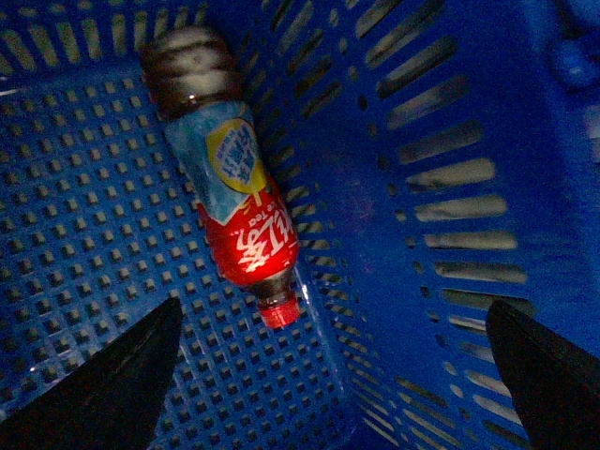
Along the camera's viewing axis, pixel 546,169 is 0.122 m out.
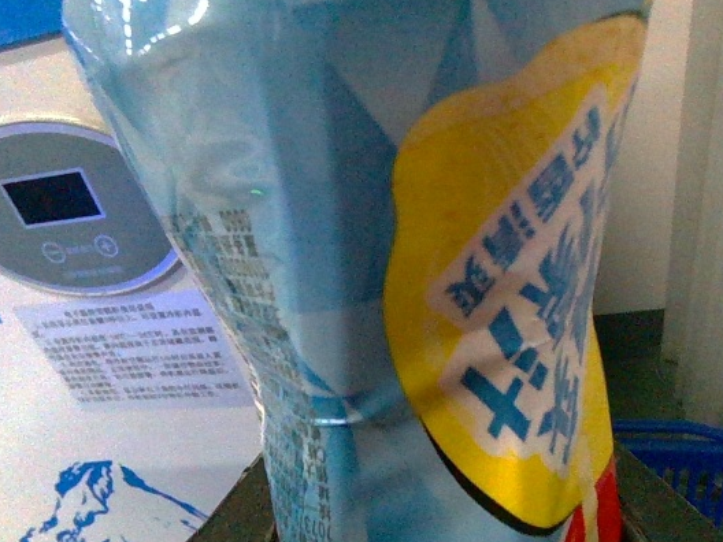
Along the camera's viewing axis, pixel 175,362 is 0.273 m out.
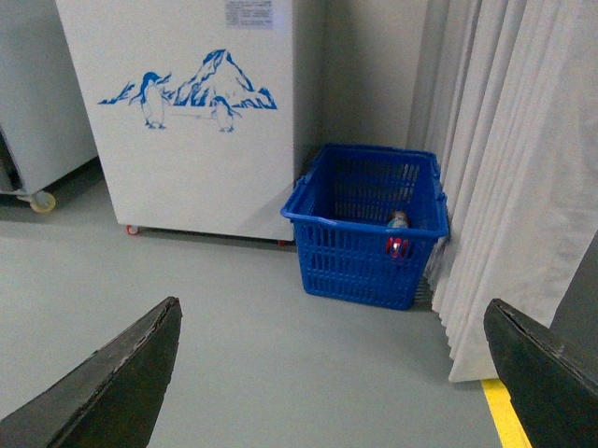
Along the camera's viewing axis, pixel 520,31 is 0.478 m out.
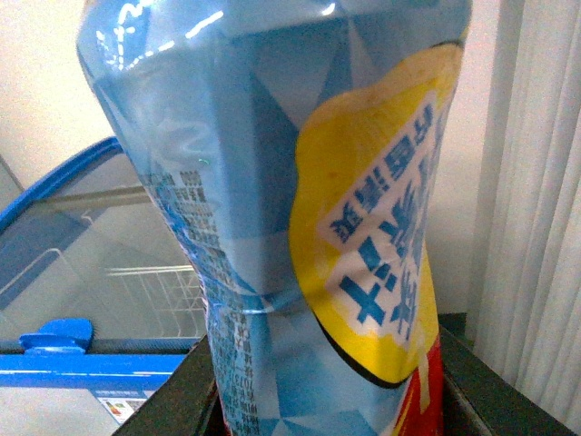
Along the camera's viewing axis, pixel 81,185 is 0.689 m out.
